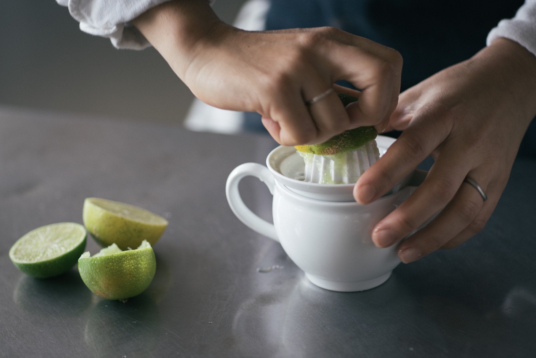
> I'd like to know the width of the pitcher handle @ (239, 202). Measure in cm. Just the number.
2.8
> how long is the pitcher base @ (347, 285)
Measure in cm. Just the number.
4.5
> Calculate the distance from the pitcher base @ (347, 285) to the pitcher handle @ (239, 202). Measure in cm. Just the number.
8.1
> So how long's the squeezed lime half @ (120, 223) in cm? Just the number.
5.1
